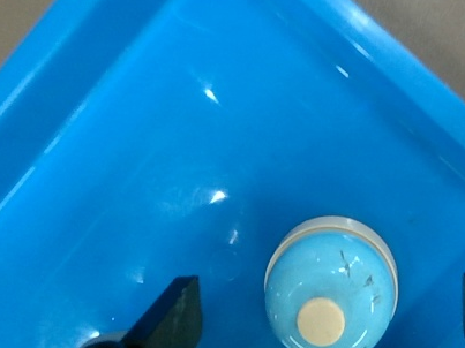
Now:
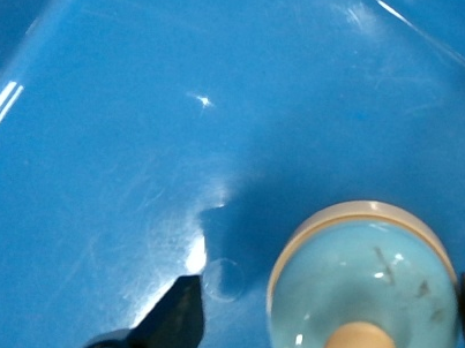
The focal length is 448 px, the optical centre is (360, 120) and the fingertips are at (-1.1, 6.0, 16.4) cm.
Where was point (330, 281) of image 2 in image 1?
[307, 271]
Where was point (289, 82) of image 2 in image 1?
[286, 129]
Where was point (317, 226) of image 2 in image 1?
[303, 232]
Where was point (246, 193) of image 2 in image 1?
[254, 203]
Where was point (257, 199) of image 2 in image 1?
[261, 209]
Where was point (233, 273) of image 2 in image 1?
[234, 260]
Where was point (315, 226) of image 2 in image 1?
[301, 232]
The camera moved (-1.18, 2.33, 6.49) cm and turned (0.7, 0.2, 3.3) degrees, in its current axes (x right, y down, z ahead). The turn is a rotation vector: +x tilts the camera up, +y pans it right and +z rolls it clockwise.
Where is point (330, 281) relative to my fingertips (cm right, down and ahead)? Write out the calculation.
In image 1: (307, 271)
Lens distortion: small, but the shift is too small to rely on once the turn is undone
Depth by eye: about 13.2 cm
Right of the camera = (x - centre x) * depth / focal length = (330 - 360) * 13.2 / 448 = -0.9 cm
Down from the camera = (y - centre y) * depth / focal length = (281 - 120) * 13.2 / 448 = 4.7 cm
Offset = (right, down, depth) - fingertips = (-0.9, 4.7, 13.2) - (-1.1, 6.0, 16.4) = (0.2, -1.3, -3.2) cm
Is that point where the fingertips would close? maybe
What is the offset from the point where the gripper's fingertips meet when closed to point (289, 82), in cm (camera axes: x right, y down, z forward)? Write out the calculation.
In image 1: (286, 129)
Lens distortion: small
Corrected for the turn = (286, 129) rotated by (-0.7, -0.2, -3.3) degrees = (285, 139)
Shift in y = 139 - 82 = 57 px
Pixels from centre = 139 - 120 = 19 px
Depth = (focal length * move down - pixels from centre * move ahead) / shift = (448 * 2.33 - 19 * 6.49) / 57 = (1043.84 - 123.31) / 57 = 920.53 / 57 = 16.1 cm
Right of the camera = (x - centre x) * depth / focal length = (289 - 360) * 16.1 / 448 = -2.6 cm
Down from the camera = (y - centre y) * depth / focal length = (82 - 120) * 16.1 / 448 = -1.4 cm
Offset = (right, down, depth) - fingertips = (-2.6, -1.4, 16.1) - (-1.1, 6.0, 16.4) = (-1.5, -7.4, -0.3) cm
Is that point where the fingertips would close? no
